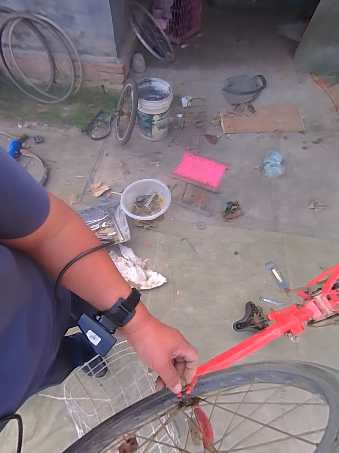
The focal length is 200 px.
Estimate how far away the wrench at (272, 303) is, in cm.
120.2
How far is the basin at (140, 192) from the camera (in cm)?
145.7
